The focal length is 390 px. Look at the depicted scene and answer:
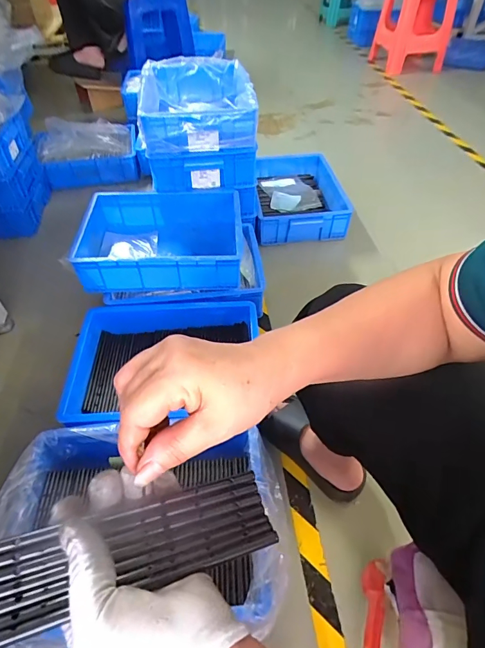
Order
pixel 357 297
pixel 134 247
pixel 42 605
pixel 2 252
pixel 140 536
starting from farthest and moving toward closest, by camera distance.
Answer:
1. pixel 2 252
2. pixel 134 247
3. pixel 357 297
4. pixel 140 536
5. pixel 42 605

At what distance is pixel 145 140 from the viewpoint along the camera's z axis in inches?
42.48

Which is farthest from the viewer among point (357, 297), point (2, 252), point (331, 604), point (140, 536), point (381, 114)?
point (381, 114)

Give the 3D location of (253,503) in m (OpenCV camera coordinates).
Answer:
(0.008, 0.131, 0.285)

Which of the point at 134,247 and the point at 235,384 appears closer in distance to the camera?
the point at 235,384

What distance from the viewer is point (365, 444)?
46.6cm

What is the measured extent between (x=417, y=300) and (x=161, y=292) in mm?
752

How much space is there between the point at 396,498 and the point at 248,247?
803 mm

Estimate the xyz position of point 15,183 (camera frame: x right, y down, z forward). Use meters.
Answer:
(-0.758, -0.469, 1.295)

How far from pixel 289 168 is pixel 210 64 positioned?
461 mm

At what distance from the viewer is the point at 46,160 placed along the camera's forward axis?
165.9 centimetres

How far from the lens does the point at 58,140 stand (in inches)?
64.06

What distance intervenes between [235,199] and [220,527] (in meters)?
1.02

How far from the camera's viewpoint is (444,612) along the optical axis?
42.6cm

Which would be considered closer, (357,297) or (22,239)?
(357,297)

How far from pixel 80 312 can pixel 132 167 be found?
0.66m

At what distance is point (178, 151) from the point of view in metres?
1.07

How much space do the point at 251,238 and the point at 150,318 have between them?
0.42 meters

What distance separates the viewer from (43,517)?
66.7 cm

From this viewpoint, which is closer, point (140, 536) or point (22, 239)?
point (140, 536)

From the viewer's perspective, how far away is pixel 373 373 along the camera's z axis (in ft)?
1.14

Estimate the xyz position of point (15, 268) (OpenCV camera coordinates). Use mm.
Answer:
(-852, -206, 1456)

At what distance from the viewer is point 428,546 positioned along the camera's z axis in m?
0.43
